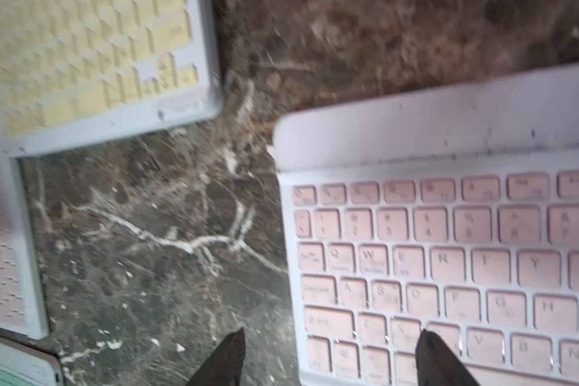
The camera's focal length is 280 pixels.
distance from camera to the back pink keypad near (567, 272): 11.3 centimetres.
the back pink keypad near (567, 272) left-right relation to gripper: Right.
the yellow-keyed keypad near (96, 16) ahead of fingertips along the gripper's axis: 15.5 centimetres.
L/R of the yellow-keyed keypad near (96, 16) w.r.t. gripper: Left.
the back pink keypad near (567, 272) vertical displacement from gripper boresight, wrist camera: 0.7 centimetres up.
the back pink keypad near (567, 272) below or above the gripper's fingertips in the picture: Above.
